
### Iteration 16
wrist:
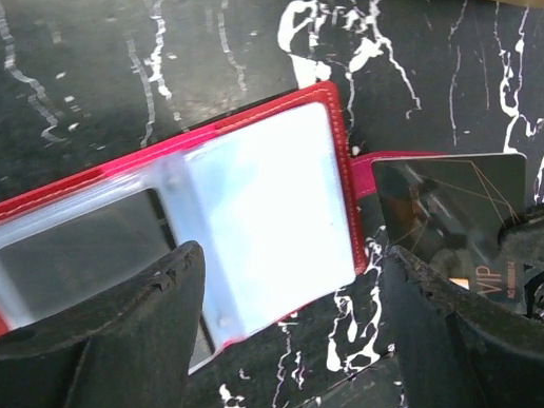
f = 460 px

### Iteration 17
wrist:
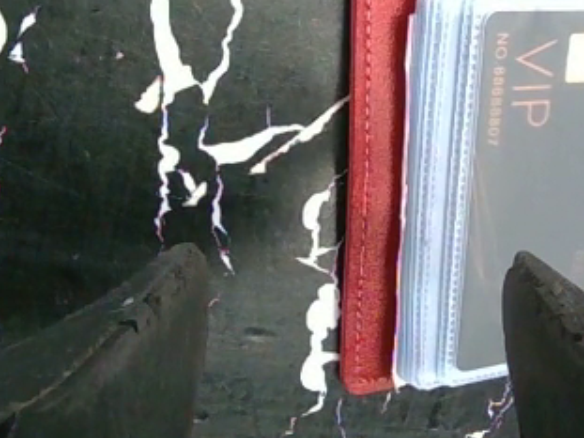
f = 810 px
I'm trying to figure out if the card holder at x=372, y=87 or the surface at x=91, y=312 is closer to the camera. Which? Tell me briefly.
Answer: The surface at x=91, y=312 is nearer the lens.
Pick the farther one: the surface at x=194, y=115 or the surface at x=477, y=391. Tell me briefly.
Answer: Looks like the surface at x=477, y=391.
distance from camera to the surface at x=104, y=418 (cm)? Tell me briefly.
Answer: Roughly 9.4cm from the viewpoint.
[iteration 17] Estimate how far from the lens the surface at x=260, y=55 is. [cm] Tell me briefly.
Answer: It's roughly 17.2cm from the lens.
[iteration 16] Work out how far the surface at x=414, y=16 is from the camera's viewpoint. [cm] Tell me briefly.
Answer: Depth: 20.6cm.
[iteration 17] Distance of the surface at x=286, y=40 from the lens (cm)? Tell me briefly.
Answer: 17.2cm.
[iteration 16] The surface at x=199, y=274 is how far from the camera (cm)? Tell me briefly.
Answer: About 13.7cm from the camera.
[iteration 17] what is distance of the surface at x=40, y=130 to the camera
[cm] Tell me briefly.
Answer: Somewhere near 16.6cm.
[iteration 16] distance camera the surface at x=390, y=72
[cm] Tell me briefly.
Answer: 21.1cm or so.
